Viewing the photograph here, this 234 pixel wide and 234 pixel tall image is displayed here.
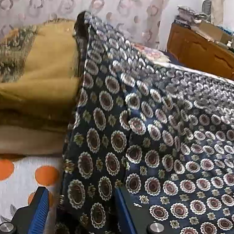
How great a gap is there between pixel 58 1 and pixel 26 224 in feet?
6.403

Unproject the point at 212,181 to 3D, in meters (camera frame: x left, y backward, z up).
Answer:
(-0.097, -0.161, -0.058)

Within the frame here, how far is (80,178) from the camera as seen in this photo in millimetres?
107

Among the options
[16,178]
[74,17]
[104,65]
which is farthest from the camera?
[74,17]

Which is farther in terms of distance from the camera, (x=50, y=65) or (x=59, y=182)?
(x=50, y=65)

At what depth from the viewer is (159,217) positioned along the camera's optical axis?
11.8 centimetres

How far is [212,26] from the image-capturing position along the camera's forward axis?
1552 millimetres

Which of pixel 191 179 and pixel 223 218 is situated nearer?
pixel 223 218

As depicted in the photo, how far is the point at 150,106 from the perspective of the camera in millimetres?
156

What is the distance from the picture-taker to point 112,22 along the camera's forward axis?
6.016 ft

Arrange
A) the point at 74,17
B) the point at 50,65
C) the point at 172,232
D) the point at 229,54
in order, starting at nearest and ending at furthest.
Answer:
the point at 172,232 < the point at 50,65 < the point at 229,54 < the point at 74,17

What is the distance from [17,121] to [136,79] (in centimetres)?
10.8

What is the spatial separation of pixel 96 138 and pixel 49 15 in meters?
1.891

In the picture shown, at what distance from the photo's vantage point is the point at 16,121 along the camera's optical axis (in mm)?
138

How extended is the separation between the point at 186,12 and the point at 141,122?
7.120 ft

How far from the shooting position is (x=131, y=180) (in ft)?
0.415

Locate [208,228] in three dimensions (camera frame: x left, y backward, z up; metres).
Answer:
(-0.078, -0.117, -0.083)

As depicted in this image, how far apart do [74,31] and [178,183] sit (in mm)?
216

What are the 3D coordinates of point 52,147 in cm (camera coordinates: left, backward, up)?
(5.1, -14.1, -2.4)

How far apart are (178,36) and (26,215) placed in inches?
90.10

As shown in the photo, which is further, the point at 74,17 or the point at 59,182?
the point at 74,17

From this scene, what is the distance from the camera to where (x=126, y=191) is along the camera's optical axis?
104mm

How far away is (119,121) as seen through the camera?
13.4 cm
